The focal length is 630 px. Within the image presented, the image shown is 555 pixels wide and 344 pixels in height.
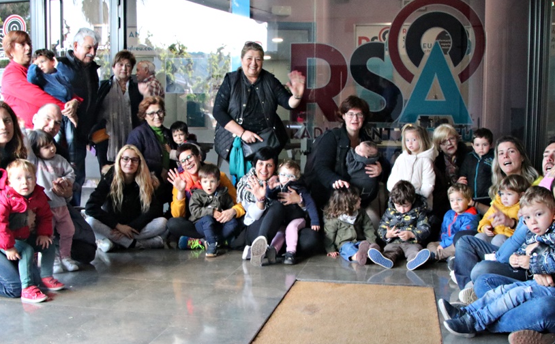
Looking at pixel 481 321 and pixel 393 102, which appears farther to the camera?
pixel 393 102

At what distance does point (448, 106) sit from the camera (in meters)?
6.31

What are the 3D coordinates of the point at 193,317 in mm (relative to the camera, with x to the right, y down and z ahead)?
(-504, 875, 3773)

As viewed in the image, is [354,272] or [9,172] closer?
[9,172]

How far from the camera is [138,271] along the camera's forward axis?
493 cm

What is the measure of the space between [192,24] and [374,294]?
3.85 meters

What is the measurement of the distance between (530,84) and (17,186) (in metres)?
4.63

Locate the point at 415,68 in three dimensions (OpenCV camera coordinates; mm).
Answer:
(1414, -1057, 6399)

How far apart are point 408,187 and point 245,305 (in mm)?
1919

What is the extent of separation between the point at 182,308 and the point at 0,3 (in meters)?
4.96

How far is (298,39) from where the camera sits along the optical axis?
659cm

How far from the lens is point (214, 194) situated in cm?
564

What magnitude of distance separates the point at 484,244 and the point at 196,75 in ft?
12.3

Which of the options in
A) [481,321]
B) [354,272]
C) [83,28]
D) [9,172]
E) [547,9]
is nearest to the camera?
[481,321]

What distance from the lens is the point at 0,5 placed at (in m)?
7.21

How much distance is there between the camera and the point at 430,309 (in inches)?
154

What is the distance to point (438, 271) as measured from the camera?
488 cm

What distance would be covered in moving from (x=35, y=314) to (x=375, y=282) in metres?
2.32

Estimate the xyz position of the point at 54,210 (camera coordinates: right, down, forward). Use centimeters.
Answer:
(-172, 30, 483)

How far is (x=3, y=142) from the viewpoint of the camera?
4216 mm

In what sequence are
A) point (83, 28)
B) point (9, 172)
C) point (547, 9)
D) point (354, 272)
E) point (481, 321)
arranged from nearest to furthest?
point (481, 321)
point (9, 172)
point (354, 272)
point (547, 9)
point (83, 28)

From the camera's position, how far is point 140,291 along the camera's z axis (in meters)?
4.36

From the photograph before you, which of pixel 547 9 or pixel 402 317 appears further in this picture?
pixel 547 9
